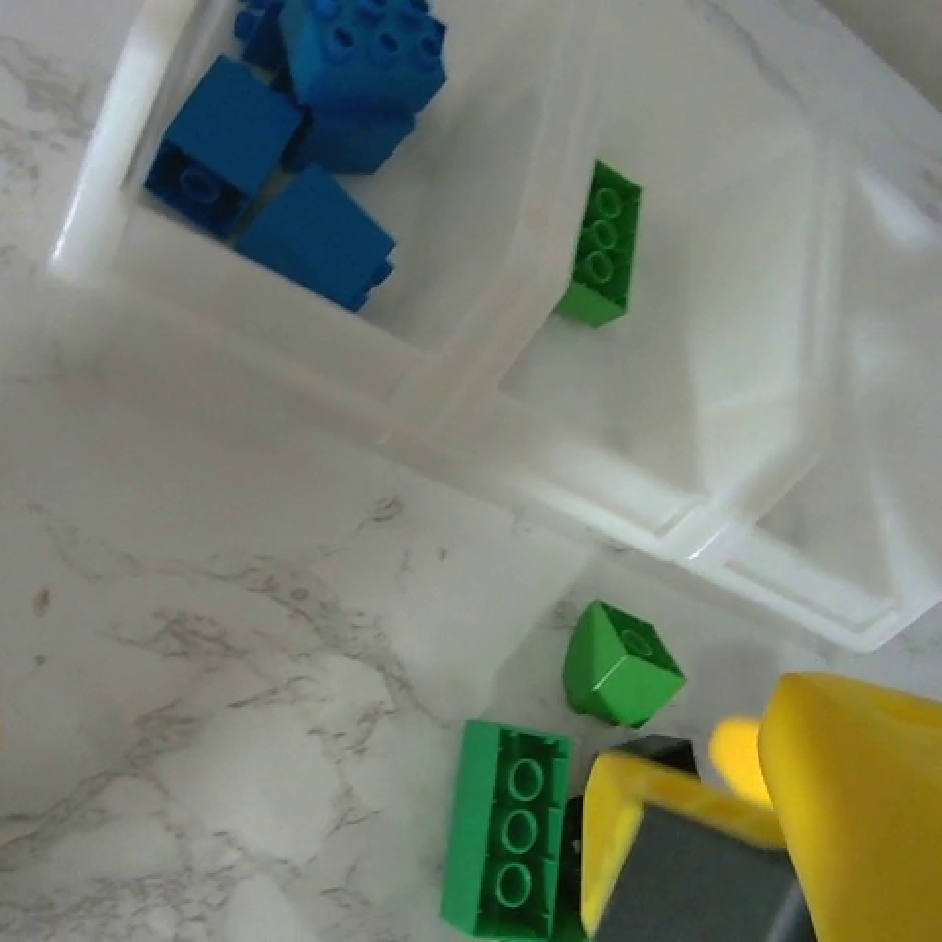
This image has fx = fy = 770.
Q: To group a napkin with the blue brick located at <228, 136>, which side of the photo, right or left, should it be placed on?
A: left
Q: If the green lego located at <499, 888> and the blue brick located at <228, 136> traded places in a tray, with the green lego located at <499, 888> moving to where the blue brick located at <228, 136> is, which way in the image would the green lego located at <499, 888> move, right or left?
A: left
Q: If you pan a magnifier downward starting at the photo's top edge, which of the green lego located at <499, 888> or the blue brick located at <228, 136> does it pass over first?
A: the blue brick
